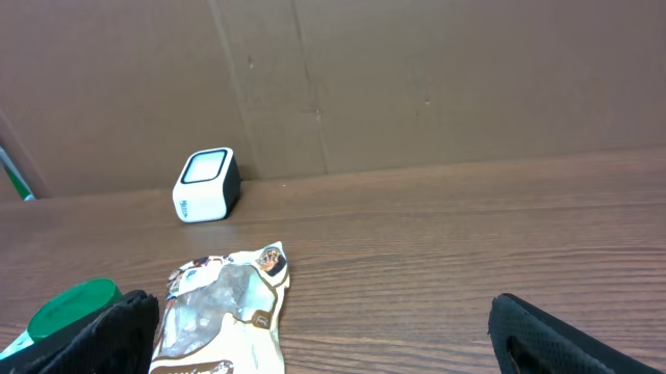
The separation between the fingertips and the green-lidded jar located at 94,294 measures 293 mm.
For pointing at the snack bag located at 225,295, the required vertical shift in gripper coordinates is down.
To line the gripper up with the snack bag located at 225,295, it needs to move 109 mm to the left.
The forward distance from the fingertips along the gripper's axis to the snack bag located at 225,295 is 195 mm.
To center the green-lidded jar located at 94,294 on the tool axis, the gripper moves 208 mm to the left and 138 mm down.
